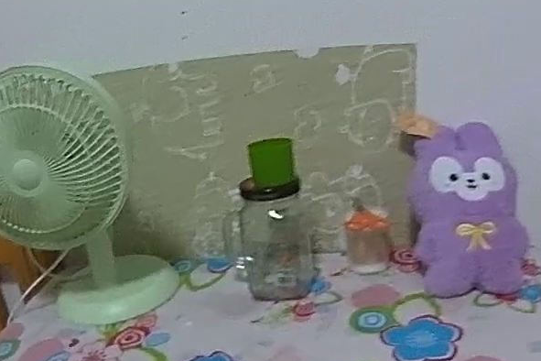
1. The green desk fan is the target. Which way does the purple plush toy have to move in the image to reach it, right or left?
left
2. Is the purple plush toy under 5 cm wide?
No.
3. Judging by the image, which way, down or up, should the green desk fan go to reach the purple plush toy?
down
